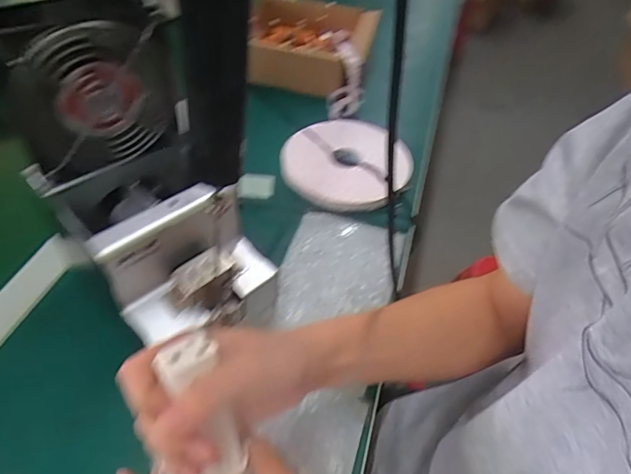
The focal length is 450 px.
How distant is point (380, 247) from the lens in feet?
1.755

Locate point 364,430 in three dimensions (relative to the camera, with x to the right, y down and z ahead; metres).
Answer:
(0.043, 0.170, 0.395)

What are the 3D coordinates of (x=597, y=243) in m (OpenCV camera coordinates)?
(0.172, 0.004, 0.275)

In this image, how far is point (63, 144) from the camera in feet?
1.116

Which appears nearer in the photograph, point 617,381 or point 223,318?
point 617,381

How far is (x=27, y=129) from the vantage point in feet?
1.069

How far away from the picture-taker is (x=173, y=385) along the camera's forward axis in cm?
25.4

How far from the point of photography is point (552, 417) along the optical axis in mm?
270

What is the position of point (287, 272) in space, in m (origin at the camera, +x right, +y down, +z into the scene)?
(-0.031, 0.039, 0.497)

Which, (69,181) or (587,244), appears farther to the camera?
(69,181)

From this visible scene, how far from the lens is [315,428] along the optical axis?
15.24 inches

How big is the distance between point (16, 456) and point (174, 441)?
0.674 ft

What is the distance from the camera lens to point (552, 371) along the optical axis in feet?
0.863

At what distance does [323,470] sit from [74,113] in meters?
0.337

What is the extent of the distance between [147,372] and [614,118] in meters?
0.346

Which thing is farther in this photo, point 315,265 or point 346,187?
point 346,187

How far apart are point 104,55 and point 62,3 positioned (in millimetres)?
44

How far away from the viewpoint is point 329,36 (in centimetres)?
79.5

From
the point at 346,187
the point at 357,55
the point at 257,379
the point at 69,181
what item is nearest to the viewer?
the point at 257,379

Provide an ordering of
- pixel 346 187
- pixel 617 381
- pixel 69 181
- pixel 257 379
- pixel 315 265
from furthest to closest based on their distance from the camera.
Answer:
1. pixel 346 187
2. pixel 315 265
3. pixel 69 181
4. pixel 257 379
5. pixel 617 381

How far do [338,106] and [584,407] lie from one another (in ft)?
1.822

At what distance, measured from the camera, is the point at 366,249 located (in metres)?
0.533

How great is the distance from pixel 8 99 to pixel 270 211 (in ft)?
1.003
